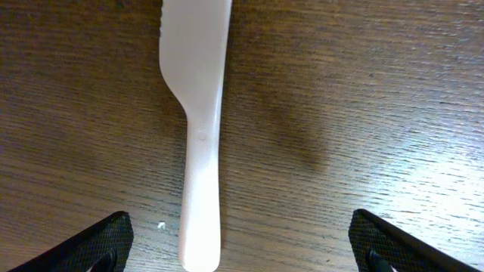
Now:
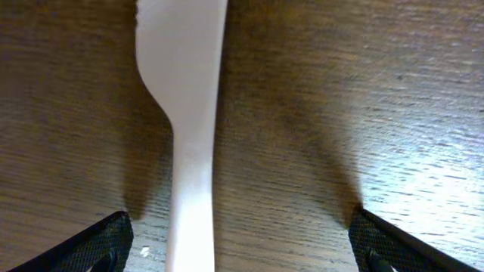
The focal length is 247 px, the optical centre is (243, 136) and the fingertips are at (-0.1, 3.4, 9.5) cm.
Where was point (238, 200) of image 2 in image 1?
[240, 179]
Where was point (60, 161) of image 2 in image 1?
[94, 146]
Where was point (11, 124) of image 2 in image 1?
[56, 114]
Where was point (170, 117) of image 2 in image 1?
[185, 108]
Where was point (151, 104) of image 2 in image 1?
[170, 98]
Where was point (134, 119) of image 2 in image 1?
[155, 111]
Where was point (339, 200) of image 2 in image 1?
[327, 180]
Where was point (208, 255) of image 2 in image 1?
[215, 233]
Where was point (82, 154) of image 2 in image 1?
[112, 140]
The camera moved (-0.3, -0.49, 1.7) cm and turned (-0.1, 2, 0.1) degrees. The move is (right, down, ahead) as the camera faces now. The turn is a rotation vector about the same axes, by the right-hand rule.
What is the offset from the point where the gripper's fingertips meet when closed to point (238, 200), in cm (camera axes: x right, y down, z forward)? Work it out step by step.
Match in image 1: (240, 179)
Lens distortion: small
Without the rotation = (240, 179) rotated by (0.1, -2, -0.1) degrees = (231, 179)
Disparity in y = 179 - 200 = -21 px
Pixels from centre = 179 - 136 = 43 px
Depth = (focal length · move down - pixels from centre · move ahead) / disparity = (247 · (-0.49) - 43 · 1.7) / (-21) = (-121.03 - 73.1) / (-21) = -194.13 / (-21) = 9.2 cm
Right of the camera = (x - centre x) · depth / focal length = (238 - 243) · 9.2 / 247 = -0.2 cm
Down from the camera = (y - centre y) · depth / focal length = (200 - 136) · 9.2 / 247 = 2.4 cm
From the fingertips = (right, down, depth) - fingertips = (-0.2, 2.4, 9.2) - (-0.1, 3.4, 9.5) = (-0.1, -1.0, -0.3) cm
Between the fingers? maybe
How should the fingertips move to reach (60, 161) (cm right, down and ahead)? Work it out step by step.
Match in image 1: (94, 146)
Lens distortion: small
Without the rotation = (94, 146) rotated by (0.1, -2, -0.1) degrees = (82, 146)
Disparity in x = 82 - 60 = 22 px
Pixels from centre = 82 - 243 = -161 px
Depth = (focal length · move right - pixels from centre · move ahead) / disparity = (247 · (-0.3) - (-161) · 1.7) / 22 = (-74.1 - (-273.7)) / 22 = 199.6 / 22 = 9.1 cm
Right of the camera = (x - centre x) · depth / focal length = (60 - 243) · 9.1 / 247 = -6.7 cm
Down from the camera = (y - centre y) · depth / focal length = (161 - 136) · 9.1 / 247 = 0.9 cm
From the fingertips = (right, down, depth) - fingertips = (-6.7, 0.9, 9.1) - (-0.1, 3.4, 9.5) = (-6.6, -2.5, -0.4) cm
Between the fingers? no
